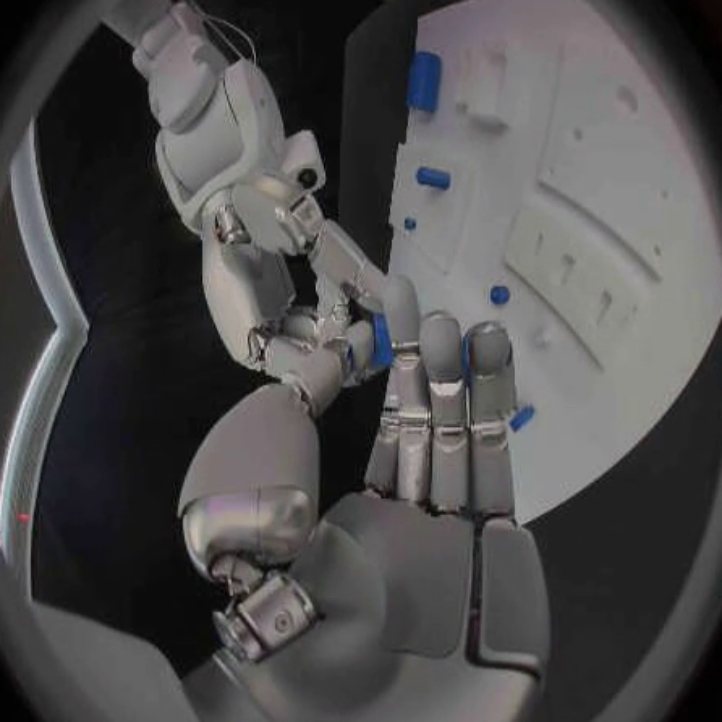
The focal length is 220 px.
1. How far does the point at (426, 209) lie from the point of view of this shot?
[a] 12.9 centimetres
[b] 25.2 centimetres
[b]
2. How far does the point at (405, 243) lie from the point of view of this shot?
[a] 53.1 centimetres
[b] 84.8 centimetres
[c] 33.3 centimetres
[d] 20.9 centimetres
[c]
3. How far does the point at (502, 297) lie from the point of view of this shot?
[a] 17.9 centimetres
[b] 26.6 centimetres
[a]
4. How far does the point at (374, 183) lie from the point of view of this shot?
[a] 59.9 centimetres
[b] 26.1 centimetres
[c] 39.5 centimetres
[c]
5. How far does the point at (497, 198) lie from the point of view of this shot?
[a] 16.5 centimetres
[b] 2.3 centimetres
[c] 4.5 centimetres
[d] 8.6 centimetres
[a]
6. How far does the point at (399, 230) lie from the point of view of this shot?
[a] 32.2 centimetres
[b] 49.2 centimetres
[a]
